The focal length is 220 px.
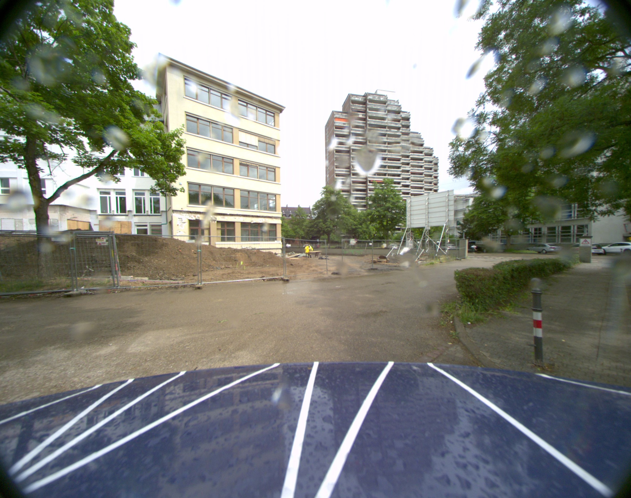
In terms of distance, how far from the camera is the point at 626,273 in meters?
11.4

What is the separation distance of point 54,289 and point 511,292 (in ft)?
46.2

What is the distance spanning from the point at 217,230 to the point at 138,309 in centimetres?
2206

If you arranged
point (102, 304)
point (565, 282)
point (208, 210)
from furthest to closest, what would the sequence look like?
point (208, 210) → point (565, 282) → point (102, 304)

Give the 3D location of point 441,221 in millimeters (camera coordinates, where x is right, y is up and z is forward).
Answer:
(12885, 3139, 22872)

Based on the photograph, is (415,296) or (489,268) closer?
(415,296)

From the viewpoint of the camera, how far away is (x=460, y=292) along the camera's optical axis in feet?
16.2

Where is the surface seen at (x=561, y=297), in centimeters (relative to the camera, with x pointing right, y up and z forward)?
(680, -128, 617)

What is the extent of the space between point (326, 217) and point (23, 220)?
37.6m

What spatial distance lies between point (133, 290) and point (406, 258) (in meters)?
21.9

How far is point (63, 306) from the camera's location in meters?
6.33

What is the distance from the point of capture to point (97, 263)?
10354 millimetres

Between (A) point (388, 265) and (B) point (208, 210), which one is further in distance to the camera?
(B) point (208, 210)

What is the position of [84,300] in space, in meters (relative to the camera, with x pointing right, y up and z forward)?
(-7.40, -1.55, 7.06)

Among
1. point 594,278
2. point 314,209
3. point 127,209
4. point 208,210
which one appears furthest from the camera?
point 314,209

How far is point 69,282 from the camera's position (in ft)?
27.2

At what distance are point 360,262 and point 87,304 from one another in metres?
20.1

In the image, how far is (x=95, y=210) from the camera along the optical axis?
27.0 m

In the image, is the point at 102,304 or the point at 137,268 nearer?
the point at 102,304

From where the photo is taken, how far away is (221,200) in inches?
1284

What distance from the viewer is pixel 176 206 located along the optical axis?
23.9 m

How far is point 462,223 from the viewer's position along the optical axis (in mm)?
52282

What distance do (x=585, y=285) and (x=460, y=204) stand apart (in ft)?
172
